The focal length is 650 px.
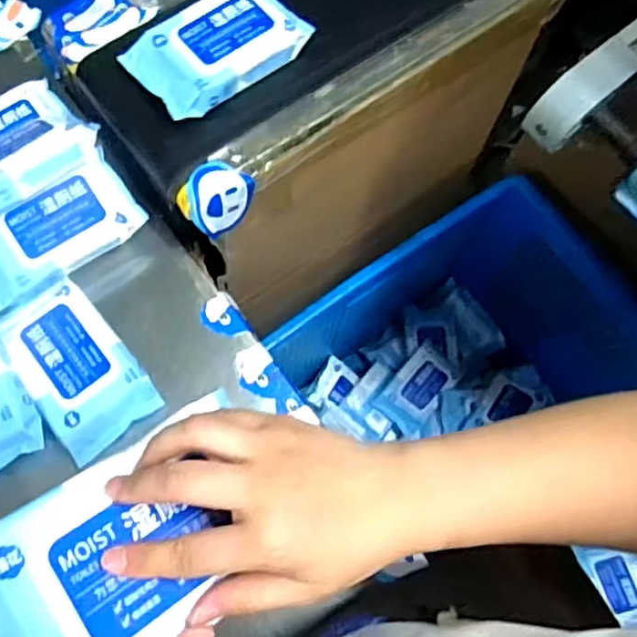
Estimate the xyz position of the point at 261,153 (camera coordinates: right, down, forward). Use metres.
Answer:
(-0.063, -0.171, 0.664)

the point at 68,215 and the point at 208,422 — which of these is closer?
the point at 208,422

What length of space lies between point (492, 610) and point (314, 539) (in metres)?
0.468

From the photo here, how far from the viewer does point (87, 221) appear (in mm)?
657

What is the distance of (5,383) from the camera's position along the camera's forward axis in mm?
612

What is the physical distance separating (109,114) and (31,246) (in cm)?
17.4

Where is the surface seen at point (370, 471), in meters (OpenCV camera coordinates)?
(0.023, 0.076, 0.334)

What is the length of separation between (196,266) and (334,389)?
0.638 metres

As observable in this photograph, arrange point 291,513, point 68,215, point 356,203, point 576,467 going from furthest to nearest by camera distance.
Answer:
point 356,203 → point 68,215 → point 576,467 → point 291,513

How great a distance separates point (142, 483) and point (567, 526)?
0.213 m

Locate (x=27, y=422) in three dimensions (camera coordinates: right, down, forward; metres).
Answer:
(-0.286, 0.101, 0.611)

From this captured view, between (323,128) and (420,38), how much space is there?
0.161 meters

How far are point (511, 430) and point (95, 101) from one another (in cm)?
57.1

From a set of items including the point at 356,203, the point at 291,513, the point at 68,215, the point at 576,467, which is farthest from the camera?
the point at 356,203

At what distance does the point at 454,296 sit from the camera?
135.3cm

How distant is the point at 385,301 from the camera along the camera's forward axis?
1.332m

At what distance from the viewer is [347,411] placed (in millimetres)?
1303

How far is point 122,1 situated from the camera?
0.712m

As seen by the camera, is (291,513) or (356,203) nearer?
(291,513)

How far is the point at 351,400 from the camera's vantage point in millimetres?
1316

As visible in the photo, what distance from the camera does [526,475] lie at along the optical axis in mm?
350

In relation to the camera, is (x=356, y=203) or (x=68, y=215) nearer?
(x=68, y=215)

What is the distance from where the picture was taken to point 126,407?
25.42 inches
